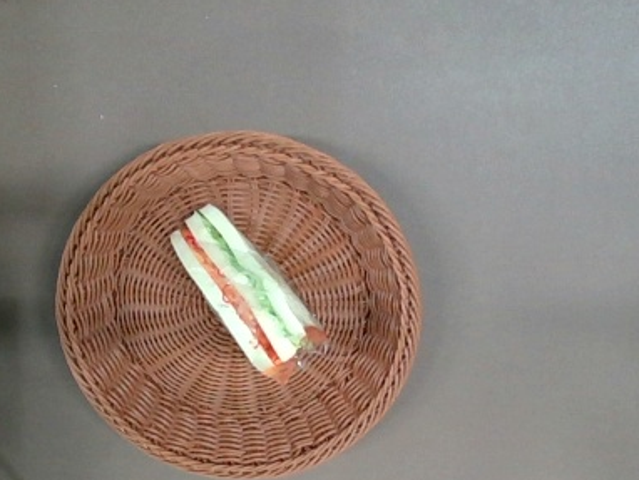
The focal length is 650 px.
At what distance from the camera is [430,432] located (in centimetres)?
60.2

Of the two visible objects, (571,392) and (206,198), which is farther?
(571,392)

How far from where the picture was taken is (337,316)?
22.00 inches

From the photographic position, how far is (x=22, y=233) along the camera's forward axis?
54.6 centimetres

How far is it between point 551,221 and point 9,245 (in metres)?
0.464

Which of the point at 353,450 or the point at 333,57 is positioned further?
the point at 353,450

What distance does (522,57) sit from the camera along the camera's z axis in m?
0.539

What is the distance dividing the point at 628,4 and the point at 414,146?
186 mm

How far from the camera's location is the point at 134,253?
0.539 m

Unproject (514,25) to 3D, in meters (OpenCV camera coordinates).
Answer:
(0.147, -0.162, 0.534)

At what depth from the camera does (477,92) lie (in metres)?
0.542

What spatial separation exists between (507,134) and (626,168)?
10.2cm

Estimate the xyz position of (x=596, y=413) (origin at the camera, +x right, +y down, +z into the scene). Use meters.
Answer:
(0.252, 0.161, 0.606)

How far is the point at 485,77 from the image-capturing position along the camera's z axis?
1.773 feet

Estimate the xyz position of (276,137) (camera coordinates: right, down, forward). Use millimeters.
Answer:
(-33, -73, 485)

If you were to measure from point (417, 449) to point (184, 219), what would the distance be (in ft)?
0.997

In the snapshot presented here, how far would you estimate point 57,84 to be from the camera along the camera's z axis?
0.524 meters

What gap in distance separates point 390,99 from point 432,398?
267 millimetres

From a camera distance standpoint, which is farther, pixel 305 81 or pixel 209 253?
pixel 305 81

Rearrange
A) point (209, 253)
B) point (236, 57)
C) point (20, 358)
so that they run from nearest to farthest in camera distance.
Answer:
point (209, 253) < point (236, 57) < point (20, 358)

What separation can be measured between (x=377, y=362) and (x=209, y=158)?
0.711 ft

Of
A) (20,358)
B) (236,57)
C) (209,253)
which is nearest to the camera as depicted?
(209,253)

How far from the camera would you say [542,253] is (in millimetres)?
572
